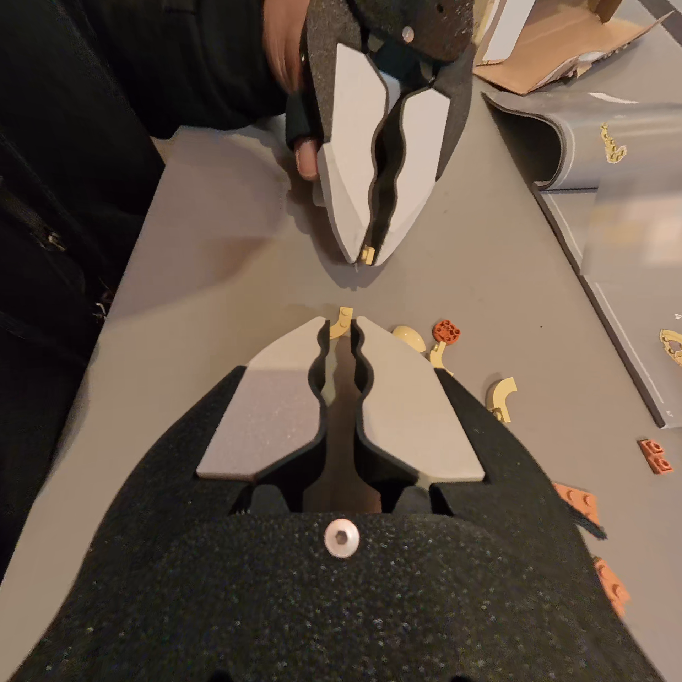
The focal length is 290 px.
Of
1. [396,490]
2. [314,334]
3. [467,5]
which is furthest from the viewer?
[467,5]

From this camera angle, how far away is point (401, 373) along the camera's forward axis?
0.093 m

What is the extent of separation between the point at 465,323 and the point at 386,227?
0.082 meters

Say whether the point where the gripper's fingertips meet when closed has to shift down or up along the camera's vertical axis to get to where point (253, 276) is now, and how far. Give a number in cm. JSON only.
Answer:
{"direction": "up", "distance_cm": 3.4}

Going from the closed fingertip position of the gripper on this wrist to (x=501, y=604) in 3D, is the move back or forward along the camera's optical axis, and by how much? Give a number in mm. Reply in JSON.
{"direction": "back", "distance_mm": 101}

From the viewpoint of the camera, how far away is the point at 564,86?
0.308 m

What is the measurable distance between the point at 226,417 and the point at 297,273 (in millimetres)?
135

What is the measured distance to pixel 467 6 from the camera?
142 mm

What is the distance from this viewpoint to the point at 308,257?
7.87 inches

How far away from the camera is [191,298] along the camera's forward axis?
0.182m

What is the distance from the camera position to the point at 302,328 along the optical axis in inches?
4.53

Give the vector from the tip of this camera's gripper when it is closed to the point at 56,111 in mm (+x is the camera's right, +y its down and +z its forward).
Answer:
(-149, -111, 6)

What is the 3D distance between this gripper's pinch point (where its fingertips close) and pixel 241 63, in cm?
21.2

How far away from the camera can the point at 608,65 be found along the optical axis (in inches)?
13.00

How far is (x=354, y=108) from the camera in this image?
0.134 metres

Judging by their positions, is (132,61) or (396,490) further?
(132,61)

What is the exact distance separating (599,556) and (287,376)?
0.570 feet

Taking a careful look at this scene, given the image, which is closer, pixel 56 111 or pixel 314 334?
pixel 314 334

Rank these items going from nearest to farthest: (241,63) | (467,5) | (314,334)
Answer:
1. (314,334)
2. (467,5)
3. (241,63)

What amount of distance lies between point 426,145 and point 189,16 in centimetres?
18.5

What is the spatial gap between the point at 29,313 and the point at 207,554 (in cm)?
17.0

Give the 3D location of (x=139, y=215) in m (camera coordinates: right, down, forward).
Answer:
(-0.155, -0.097, 0.220)

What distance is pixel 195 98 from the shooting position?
0.754ft

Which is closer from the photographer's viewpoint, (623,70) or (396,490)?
(396,490)

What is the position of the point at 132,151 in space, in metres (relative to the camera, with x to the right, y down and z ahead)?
(-0.150, -0.136, 0.205)

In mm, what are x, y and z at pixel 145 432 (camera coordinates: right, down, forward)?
(-102, 47, 149)

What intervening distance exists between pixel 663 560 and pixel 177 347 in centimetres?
27.2
